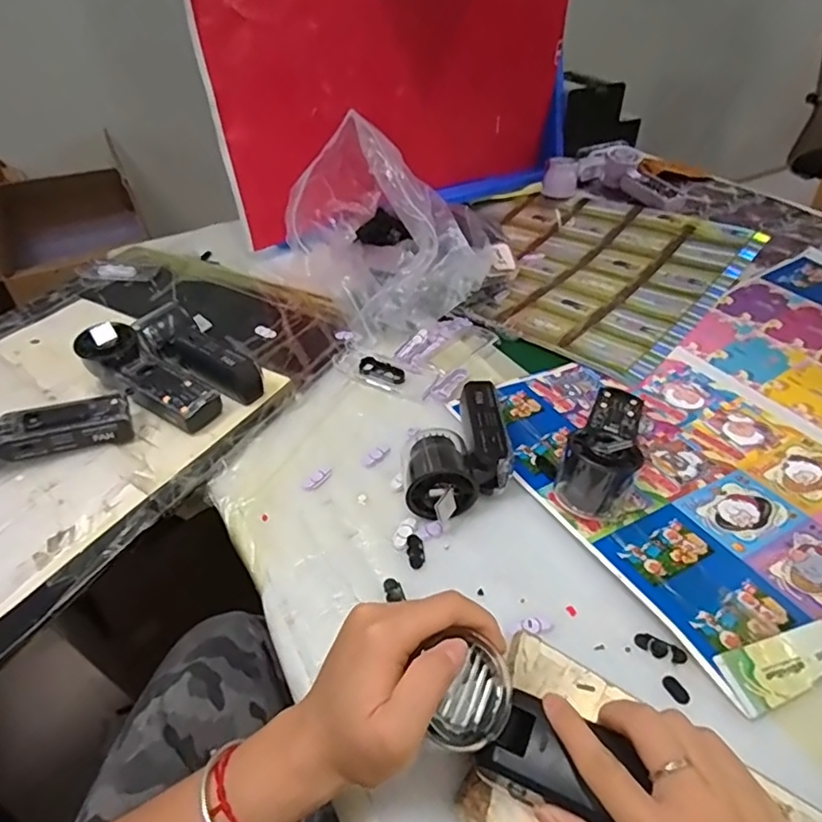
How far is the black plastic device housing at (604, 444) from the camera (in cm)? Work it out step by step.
Endpoints: (638, 398), (568, 510)
True size ≈ 11.4 cm
Size in the image = √((638 − 568)² + (510 − 398)²) = 132 px
Focal length ≈ 570 px
Distance = focal length × true size ÷ size in the image = 570 × 11.4 ÷ 132 = 49.2 cm
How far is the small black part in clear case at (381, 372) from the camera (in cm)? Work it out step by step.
Endpoints: (359, 363), (405, 380)
True size ≈ 5.2 cm
Size in the image = √((405 − 359)² + (380 − 363)²) = 49 px
Distance = focal length × true size ÷ size in the image = 570 × 5.2 ÷ 49 = 60.5 cm
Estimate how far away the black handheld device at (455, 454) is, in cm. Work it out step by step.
Endpoints: (499, 406), (408, 509)
True size ≈ 11.8 cm
Size in the image = √((499 − 408)² + (509 − 406)²) = 137 px
Distance = focal length × true size ÷ size in the image = 570 × 11.8 ÷ 137 = 49.1 cm
